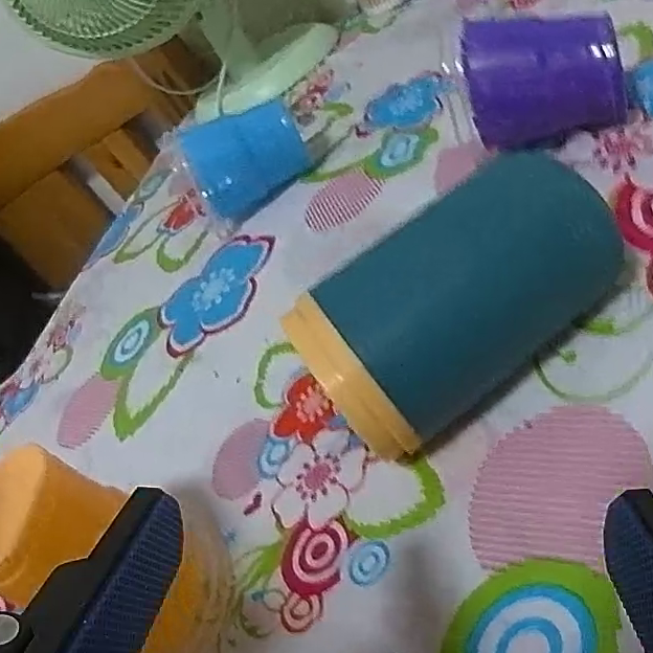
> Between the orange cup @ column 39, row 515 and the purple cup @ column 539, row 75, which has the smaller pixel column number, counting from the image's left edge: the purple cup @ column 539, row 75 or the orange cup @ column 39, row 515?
the orange cup
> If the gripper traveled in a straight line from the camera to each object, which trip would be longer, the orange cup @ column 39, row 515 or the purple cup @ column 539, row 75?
the purple cup
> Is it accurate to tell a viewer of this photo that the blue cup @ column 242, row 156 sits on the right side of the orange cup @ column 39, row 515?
yes
